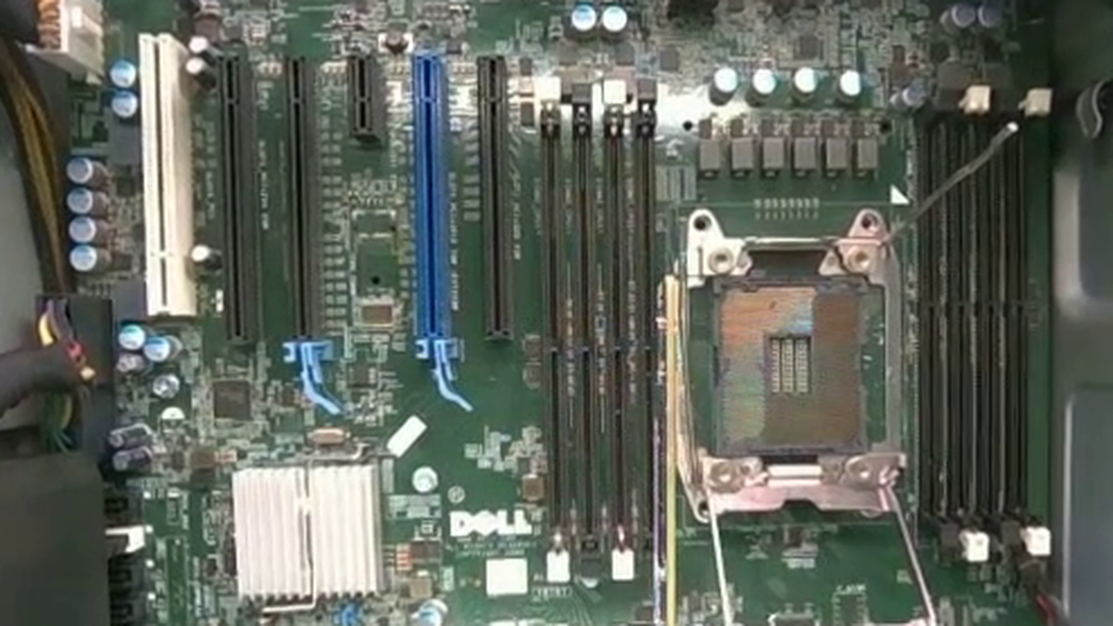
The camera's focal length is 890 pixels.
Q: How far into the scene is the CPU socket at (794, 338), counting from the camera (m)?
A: 0.295
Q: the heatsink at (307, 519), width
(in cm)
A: 4.6
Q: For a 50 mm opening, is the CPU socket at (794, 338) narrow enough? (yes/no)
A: no
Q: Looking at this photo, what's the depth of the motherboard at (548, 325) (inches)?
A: 11.4
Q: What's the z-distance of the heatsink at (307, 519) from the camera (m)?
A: 0.283
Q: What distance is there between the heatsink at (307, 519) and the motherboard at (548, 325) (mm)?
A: 99
